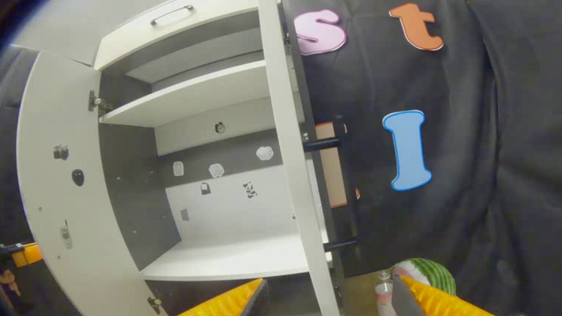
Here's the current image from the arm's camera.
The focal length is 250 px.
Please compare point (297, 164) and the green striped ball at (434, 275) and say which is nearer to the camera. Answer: Point (297, 164).
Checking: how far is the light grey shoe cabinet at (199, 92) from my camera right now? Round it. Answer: Approx. 18 inches.
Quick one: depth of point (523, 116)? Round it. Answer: Approx. 17 inches.
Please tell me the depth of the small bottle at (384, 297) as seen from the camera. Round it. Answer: Approx. 17 inches.
